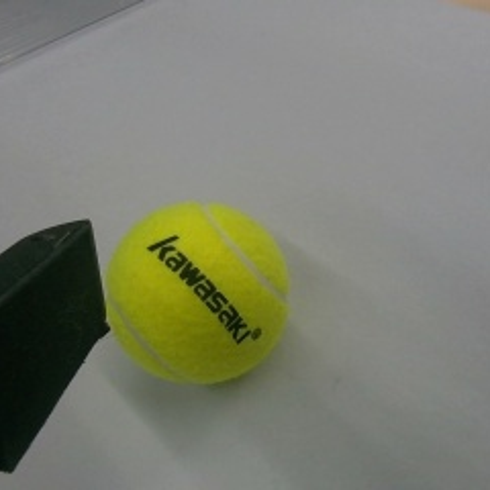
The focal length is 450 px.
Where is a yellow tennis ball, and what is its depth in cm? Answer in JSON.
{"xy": [197, 270], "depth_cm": 13.5}
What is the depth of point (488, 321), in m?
0.182
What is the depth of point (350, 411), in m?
0.164
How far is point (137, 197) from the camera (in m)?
0.253
